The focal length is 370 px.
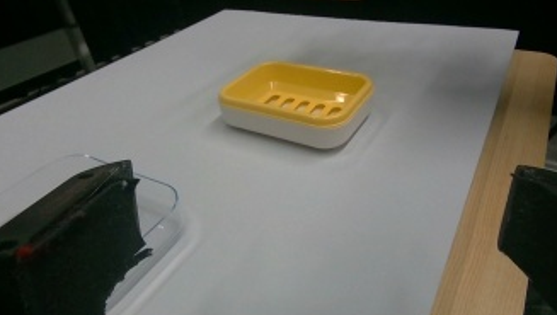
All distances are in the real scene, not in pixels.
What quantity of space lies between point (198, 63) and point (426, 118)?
1.043ft

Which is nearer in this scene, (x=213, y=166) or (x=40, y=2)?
(x=213, y=166)

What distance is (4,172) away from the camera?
0.347m

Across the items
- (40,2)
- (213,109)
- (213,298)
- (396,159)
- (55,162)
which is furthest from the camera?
(40,2)

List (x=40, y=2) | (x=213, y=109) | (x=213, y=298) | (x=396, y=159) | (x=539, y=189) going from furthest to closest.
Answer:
(x=40, y=2)
(x=213, y=109)
(x=396, y=159)
(x=213, y=298)
(x=539, y=189)

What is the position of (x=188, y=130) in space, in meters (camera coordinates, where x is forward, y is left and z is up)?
(0.373, 0.090, 0.027)

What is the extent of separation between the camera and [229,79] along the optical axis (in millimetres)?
466

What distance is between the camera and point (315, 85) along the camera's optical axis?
1.235 ft

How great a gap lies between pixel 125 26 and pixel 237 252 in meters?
1.465

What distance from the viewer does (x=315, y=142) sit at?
0.311 m

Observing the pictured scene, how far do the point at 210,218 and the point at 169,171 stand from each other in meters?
0.076

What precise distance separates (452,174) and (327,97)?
0.143 meters

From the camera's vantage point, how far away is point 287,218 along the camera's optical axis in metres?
0.262

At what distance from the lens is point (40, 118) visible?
43.0 cm

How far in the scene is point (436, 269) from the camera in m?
0.215

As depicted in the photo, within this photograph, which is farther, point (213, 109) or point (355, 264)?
point (213, 109)

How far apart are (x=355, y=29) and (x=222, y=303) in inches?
18.81

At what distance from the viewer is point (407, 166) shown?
295 mm

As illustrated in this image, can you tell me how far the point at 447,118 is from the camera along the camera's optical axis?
34.5 centimetres

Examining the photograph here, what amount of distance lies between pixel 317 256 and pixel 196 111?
23.5 centimetres

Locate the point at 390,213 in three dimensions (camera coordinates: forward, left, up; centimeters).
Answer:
(25.6, -7.8, -3.9)

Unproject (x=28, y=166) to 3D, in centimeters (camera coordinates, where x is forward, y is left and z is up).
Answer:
(35.2, 23.7, -0.8)
